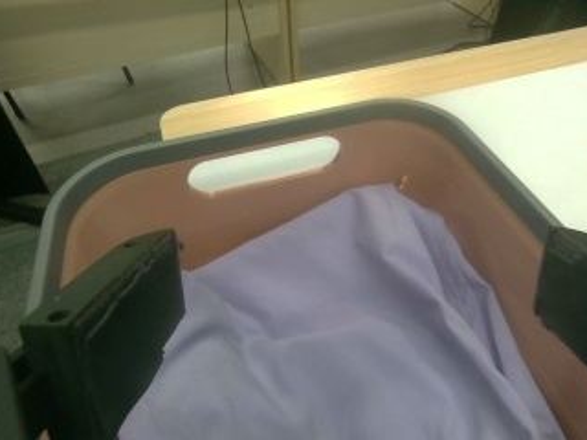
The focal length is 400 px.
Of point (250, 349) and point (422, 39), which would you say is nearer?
point (250, 349)

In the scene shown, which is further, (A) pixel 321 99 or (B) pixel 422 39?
(B) pixel 422 39

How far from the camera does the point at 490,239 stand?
0.185 m

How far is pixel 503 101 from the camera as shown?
0.358 meters

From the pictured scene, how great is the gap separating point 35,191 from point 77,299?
1270 mm

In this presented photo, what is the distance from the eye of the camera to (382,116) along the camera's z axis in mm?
214

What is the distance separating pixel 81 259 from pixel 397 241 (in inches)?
5.85

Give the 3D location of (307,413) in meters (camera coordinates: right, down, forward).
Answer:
(0.006, 0.082, 0.167)

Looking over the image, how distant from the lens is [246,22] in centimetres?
128.7

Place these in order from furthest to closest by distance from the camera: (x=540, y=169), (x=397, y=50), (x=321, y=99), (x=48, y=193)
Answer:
(x=397, y=50) → (x=48, y=193) → (x=321, y=99) → (x=540, y=169)

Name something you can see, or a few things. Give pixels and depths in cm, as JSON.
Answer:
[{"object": "lilac cloth", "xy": [343, 321], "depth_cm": 19.7}, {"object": "basket", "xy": [243, 132], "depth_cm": 20.0}]

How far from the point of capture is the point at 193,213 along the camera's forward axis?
0.222 m

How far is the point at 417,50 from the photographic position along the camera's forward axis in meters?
1.704

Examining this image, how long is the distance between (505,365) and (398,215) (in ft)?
0.293

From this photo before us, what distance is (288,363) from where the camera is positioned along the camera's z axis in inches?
7.09

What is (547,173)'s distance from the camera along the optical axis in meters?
0.295

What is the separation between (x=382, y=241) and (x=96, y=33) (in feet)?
4.099

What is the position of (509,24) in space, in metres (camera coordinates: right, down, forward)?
(0.777, -0.705, 1.377)
